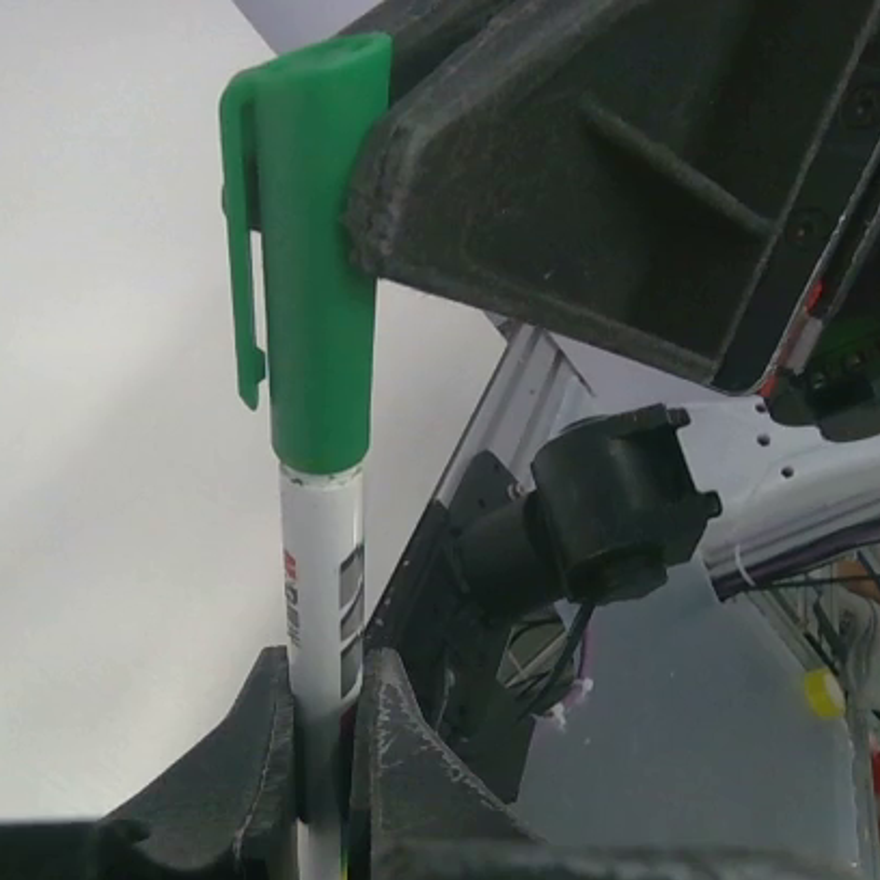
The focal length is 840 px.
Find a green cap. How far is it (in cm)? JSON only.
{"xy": [298, 113], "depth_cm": 6.9}
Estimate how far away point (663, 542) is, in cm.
39.3
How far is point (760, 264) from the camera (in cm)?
12.6
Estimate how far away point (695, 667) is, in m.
0.670
